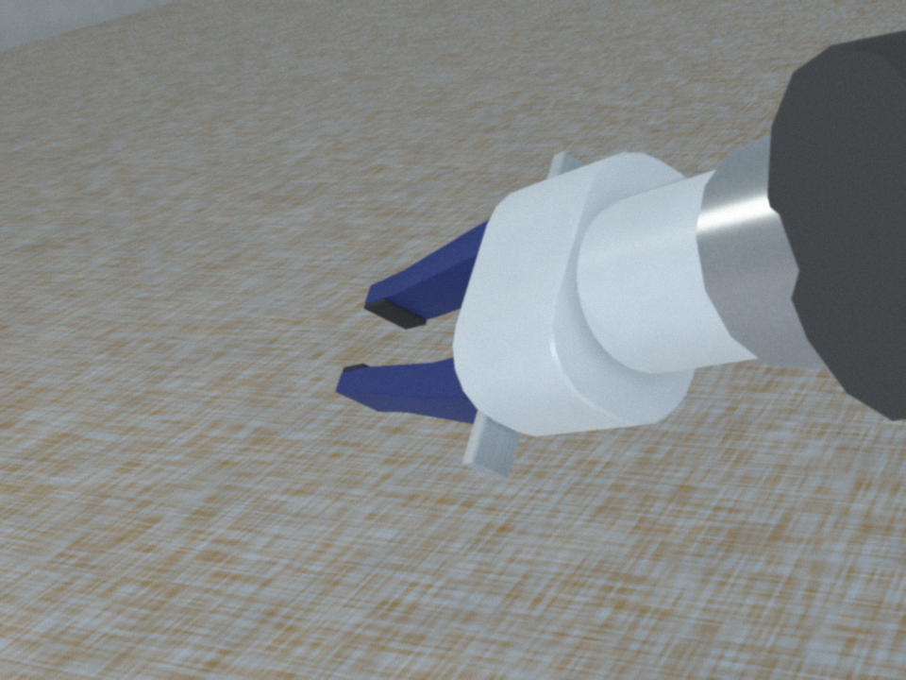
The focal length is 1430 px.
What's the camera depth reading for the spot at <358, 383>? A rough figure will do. About 0.5 meters
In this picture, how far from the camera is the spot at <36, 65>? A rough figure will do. About 3.9 meters
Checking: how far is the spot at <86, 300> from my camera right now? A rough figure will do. About 1.7 meters
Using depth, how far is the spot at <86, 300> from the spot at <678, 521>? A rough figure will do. About 0.9 meters
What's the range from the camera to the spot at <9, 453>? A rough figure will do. About 1.3 meters
